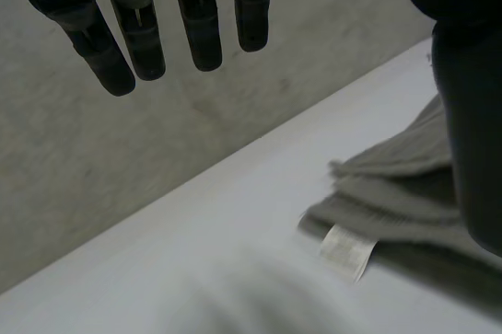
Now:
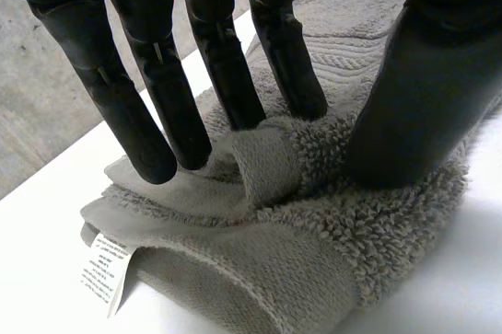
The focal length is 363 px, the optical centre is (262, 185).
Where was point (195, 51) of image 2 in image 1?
[351, 85]
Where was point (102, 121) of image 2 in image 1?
[266, 134]
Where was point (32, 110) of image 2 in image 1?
[218, 118]
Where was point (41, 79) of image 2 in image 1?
[230, 95]
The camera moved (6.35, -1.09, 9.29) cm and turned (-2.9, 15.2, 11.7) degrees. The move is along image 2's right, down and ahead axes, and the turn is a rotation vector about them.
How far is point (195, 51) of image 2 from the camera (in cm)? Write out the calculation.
Same point in image 1: (351, 85)
Lens distortion: small
With the camera's turn undone = (351, 85) rotated by (2.9, -15.2, -11.7) degrees = (231, 61)
Shift in x = 231 - 195 = 36 px
Pixels from centre = 231 - 262 = -31 px
Depth = (focal length × move right - pixels from centre × move ahead) / shift = (363 × 6.35 - (-31) × 9.29) / 36 = (2305.05 - (-287.99)) / 36 = 2593.04 / 36 = 72.0 cm
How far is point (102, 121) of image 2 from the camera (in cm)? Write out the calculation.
Same point in image 1: (266, 134)
Lens distortion: small
With the camera's turn undone = (266, 134) rotated by (2.9, -15.2, -11.7) degrees = (155, 123)
Shift in x = 155 - 102 = 53 px
Pixels from centre = 155 - 262 = -107 px
Depth = (focal length × move right - pixels from centre × move ahead) / shift = (363 × 6.35 - (-107) × 9.29) / 53 = (2305.05 - (-994.03)) / 53 = 3299.08 / 53 = 62.2 cm
